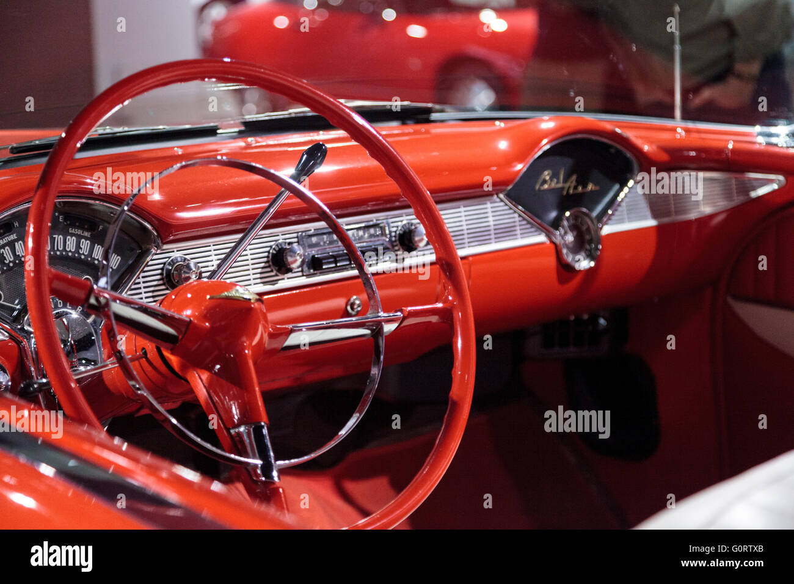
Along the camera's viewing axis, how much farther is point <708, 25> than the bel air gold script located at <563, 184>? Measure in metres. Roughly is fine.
Depth difference is 0.3m.
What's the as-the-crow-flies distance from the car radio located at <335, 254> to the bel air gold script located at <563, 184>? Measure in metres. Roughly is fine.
About 0.4m, straight-line.
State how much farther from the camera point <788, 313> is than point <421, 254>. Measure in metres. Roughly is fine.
Around 0.3m, I think.
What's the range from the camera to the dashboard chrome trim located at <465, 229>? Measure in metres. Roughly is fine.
1.4m, roughly.
